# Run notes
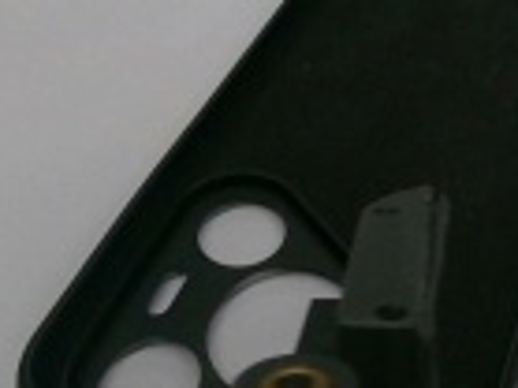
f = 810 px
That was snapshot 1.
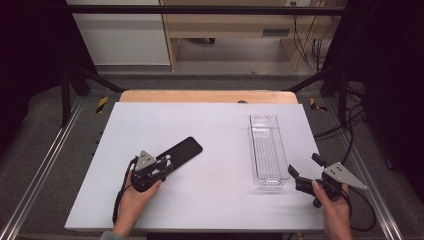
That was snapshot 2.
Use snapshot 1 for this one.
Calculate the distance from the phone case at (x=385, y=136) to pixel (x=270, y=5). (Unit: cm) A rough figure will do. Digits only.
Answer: 6
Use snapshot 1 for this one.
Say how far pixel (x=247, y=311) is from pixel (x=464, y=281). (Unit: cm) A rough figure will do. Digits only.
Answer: 4
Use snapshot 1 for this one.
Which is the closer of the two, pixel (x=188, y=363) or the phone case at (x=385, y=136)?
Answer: pixel (x=188, y=363)
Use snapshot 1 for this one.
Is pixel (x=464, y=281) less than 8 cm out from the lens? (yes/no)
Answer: No
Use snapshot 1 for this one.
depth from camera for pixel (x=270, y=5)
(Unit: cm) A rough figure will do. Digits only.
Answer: 22
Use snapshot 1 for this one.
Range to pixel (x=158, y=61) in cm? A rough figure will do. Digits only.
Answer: 21
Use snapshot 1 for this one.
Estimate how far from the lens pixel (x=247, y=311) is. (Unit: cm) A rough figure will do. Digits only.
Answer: 16
